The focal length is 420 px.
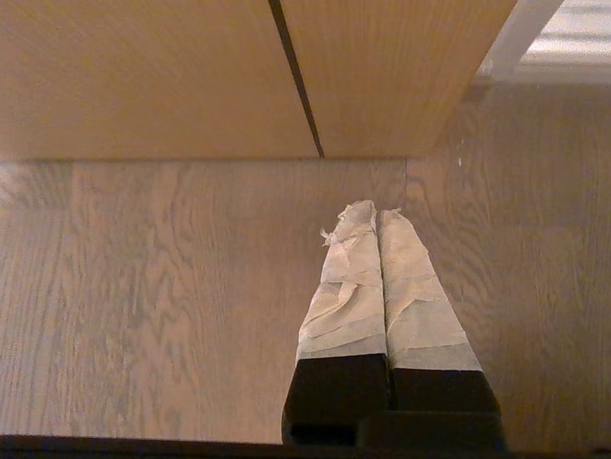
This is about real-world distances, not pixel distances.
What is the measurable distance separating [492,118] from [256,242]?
1.343 ft

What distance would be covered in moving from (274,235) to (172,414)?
1.012ft

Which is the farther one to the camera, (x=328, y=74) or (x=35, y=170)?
(x=35, y=170)

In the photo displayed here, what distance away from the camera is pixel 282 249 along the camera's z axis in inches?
24.91

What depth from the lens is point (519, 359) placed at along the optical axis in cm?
57.4

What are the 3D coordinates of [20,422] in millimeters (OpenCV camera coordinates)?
(-436, 297, 658)

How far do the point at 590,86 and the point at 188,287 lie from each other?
2.263 feet

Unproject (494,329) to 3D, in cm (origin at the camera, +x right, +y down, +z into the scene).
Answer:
(27.7, 14.7, 58.3)

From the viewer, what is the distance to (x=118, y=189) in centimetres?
67.5

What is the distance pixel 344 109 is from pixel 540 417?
1.669 feet

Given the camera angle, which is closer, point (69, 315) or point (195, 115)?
point (195, 115)

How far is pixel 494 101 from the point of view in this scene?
2.032 feet

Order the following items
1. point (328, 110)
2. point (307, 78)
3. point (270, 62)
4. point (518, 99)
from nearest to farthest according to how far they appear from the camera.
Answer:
point (270, 62) < point (307, 78) < point (328, 110) < point (518, 99)

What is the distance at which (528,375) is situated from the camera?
1.871ft

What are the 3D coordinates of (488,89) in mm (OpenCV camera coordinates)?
(284, -216, 622)

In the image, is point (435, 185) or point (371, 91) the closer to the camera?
point (371, 91)

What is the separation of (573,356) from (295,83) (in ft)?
1.767

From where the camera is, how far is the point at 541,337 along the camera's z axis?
22.60 inches

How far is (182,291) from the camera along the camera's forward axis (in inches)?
25.40

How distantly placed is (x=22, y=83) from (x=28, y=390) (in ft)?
1.601

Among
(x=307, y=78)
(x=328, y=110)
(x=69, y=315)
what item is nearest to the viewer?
(x=307, y=78)

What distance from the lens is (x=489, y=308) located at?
23.12 inches

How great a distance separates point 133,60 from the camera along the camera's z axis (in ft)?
1.177
